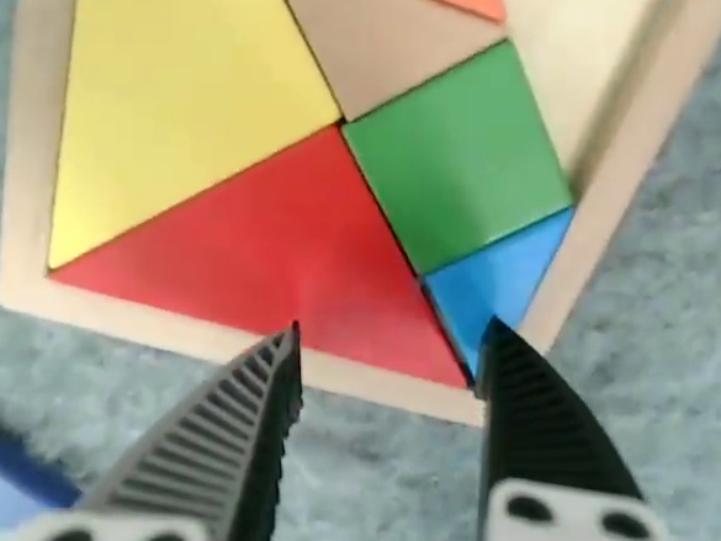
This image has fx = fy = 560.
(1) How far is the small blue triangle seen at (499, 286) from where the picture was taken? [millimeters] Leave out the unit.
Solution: 120
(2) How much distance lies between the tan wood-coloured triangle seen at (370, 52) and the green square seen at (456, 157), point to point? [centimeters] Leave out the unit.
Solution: 2.6
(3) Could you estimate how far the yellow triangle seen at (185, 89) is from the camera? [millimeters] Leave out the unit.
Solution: 103
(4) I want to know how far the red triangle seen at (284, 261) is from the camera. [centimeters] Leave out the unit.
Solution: 11.7
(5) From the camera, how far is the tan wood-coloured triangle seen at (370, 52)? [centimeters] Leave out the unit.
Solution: 10.1
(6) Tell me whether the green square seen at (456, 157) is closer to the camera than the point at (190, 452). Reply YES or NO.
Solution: NO.
